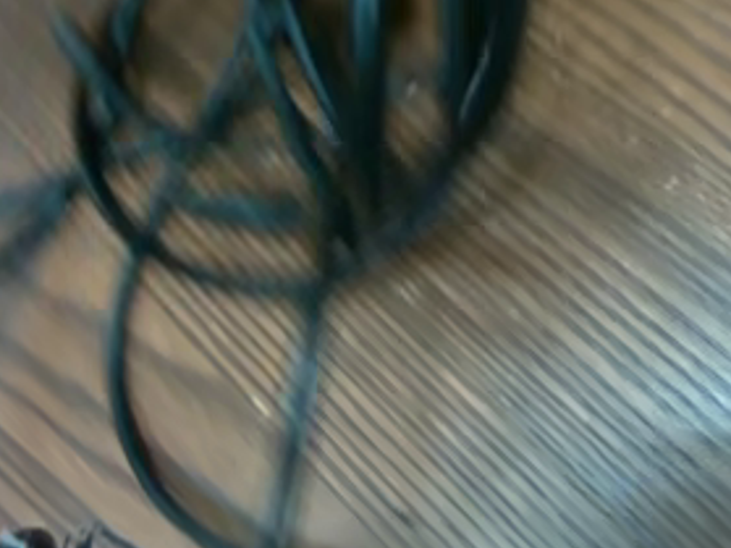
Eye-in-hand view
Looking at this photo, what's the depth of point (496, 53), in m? Depth: 0.193 m.
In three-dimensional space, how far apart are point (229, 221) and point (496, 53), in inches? They're about 3.0 in apart.
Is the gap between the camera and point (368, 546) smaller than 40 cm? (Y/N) Y.
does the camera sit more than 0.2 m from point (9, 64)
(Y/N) Y.
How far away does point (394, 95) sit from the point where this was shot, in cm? Approximately 20.5 cm.
